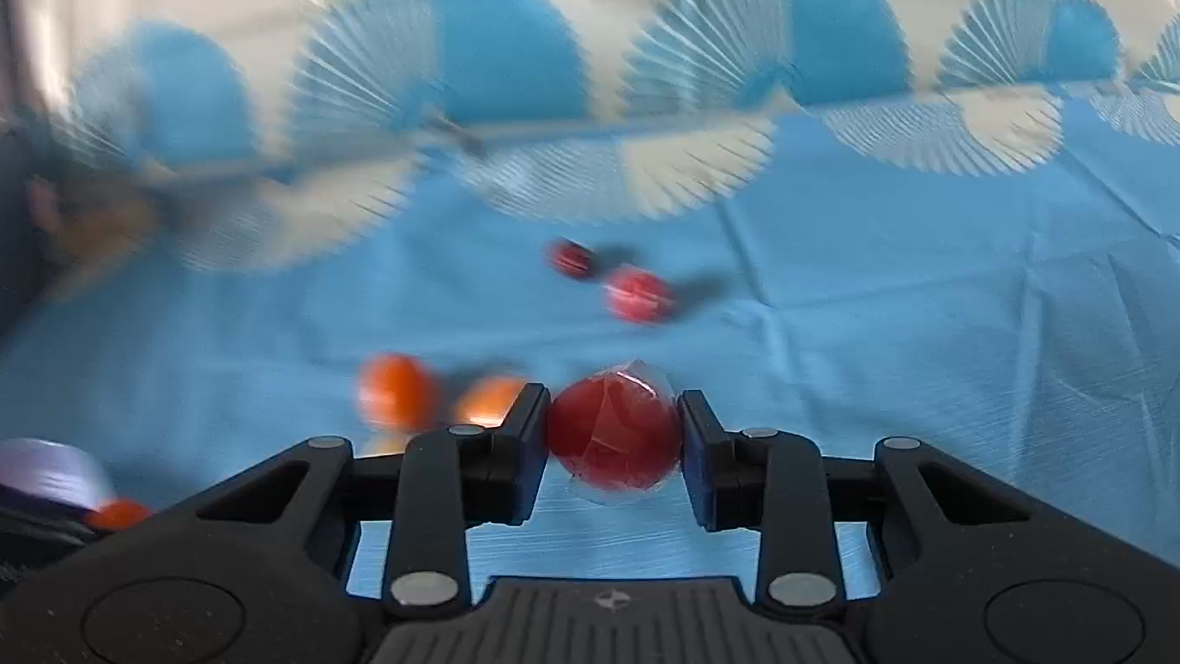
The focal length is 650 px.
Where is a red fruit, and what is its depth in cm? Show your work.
Pixel: (614, 433)
Edges: (611, 369), (615, 490)
Size in the image = √((615 − 611)² + (490 − 369)²) = 121 px
Physical size ≈ 2.3 cm
Distance from the camera = focal length × physical size / size in the image = 650 × 2.3 / 121 = 12.4 cm
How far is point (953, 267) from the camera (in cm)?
35.0
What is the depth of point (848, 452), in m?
0.258
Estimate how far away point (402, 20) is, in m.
0.489
